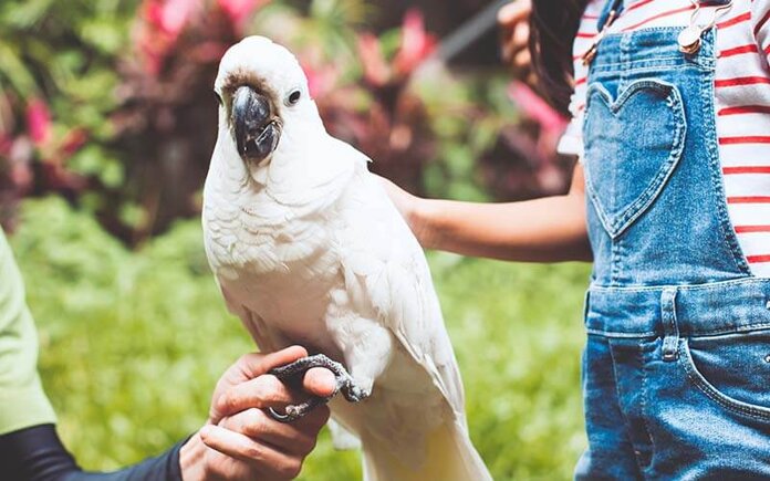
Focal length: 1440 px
| range to the overall pocket at (631, 148) (m) | 1.066 |
| depth of the surface at (762, 12) (m) | 0.979 |
| the surface at (268, 283) distance to camera (m) | 1.021 |
| the surface at (623, 152) z-depth (m) | 1.072 |
| sensor-to-surface at (628, 261) distance (m) | 1.067 |
